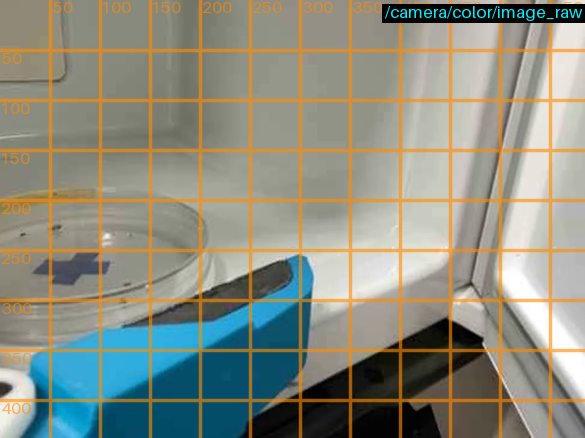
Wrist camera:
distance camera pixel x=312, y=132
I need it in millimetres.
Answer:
347 millimetres from the camera.
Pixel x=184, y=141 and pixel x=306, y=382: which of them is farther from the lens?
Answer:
Pixel x=184, y=141 is further.
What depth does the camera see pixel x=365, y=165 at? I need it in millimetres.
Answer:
Roughly 311 millimetres from the viewpoint.
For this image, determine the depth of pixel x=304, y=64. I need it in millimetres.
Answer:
345 millimetres from the camera.
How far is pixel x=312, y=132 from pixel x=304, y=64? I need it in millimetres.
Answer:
Around 44 millimetres.
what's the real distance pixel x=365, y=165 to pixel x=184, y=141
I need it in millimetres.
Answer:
225 millimetres or so.
